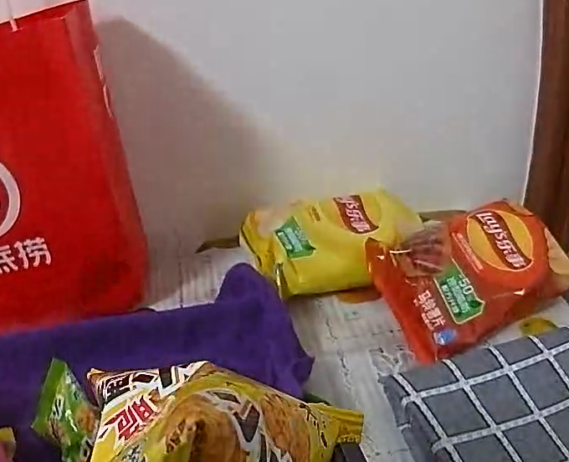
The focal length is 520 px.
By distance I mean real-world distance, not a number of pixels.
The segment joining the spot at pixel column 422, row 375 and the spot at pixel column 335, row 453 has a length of 9.7 inches.
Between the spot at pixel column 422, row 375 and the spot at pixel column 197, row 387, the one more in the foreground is the spot at pixel column 197, row 387.
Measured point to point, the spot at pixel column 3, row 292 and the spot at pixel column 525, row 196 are 23.6 inches apart.
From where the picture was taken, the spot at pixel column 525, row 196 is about 24.1 inches away.
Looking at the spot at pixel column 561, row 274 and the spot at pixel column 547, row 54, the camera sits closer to the spot at pixel column 561, row 274.
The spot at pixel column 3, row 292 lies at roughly 15.9 inches from the camera.
